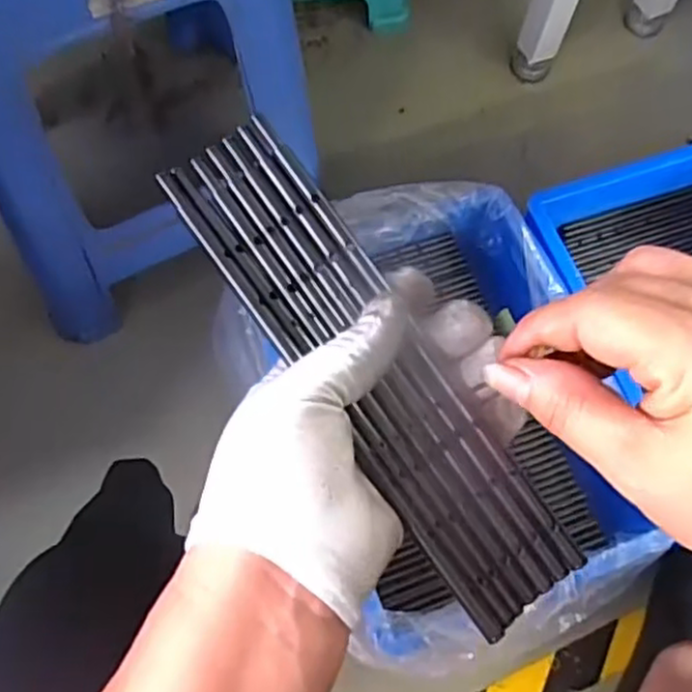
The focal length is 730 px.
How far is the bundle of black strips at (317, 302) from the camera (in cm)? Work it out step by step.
Opposite edges: (212, 144), (530, 603)
Actual span ~ 22.5 cm
Apparent span = sqrt((530 - 212)**2 + (603 - 144)**2) = 558 px
Distance = focal length * actual span / apparent span = 730 * 22.5 / 558 = 29.4 cm
